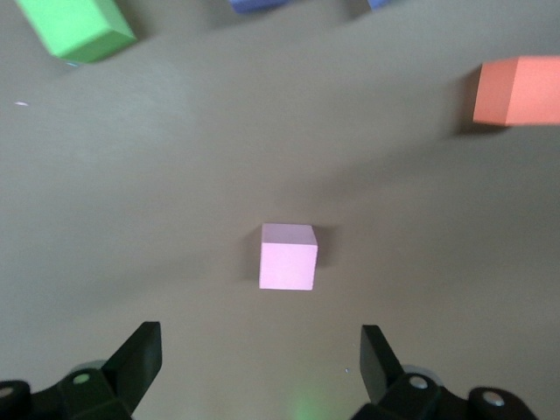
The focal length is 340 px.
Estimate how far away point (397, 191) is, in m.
0.425
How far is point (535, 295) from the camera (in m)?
0.482
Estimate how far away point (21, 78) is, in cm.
37.0
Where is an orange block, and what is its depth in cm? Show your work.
Position in the image: (518, 89)
Edge pixels: (516, 58), (516, 125)
Size in pixels = 125 - 58 = 67 px
True size ≈ 6.4 cm
Distance = focal length * true size / size in pixels = 340 * 6.4 / 67 = 32.5 cm
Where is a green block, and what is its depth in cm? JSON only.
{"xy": [77, 29], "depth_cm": 30.2}
